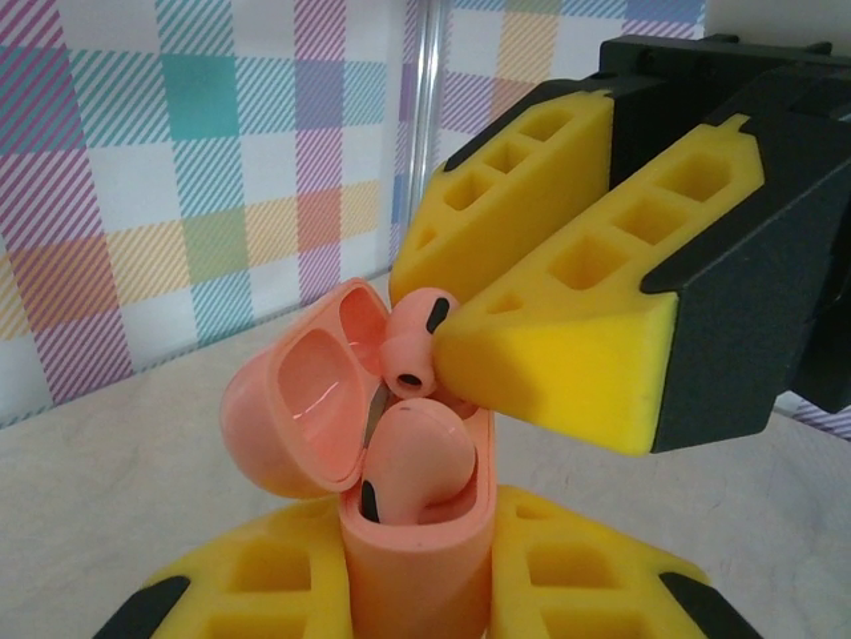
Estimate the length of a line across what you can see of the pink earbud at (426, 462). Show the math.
Actual span ≈ 1.5 cm
Edge pixels: (365, 458), (474, 466)
Span in the image = √((474 - 365)² + (466 - 458)²) = 109 px
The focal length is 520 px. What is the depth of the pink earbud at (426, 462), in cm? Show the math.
Depth = focal length · actual span / span in the image = 520 · 1.5 / 109 = 7.2 cm
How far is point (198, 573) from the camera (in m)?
0.061
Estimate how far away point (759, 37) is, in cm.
11.4
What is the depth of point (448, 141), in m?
0.878
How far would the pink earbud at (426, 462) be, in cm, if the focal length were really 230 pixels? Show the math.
Depth = focal length · actual span / span in the image = 230 · 1.5 / 109 = 3.2 cm
